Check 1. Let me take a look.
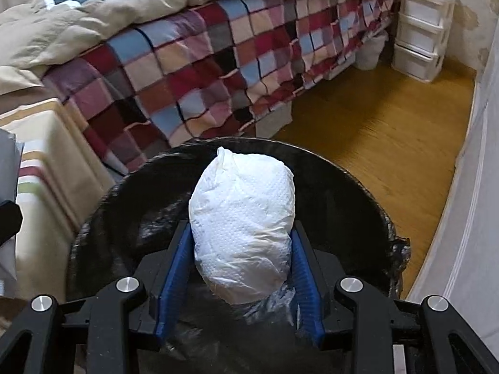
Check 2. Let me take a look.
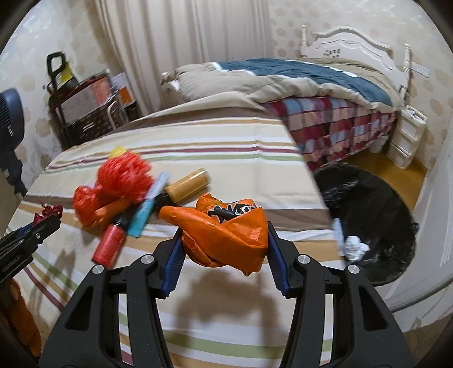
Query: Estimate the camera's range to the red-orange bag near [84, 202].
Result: Somewhere near 16.0 centimetres.
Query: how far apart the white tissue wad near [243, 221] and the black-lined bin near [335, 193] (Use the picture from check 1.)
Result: That's roughly 18.8 centimetres.
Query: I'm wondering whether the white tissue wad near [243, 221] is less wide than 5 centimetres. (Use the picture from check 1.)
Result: yes
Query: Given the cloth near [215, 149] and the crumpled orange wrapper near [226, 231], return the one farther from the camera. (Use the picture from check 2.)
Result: Looks like the cloth.
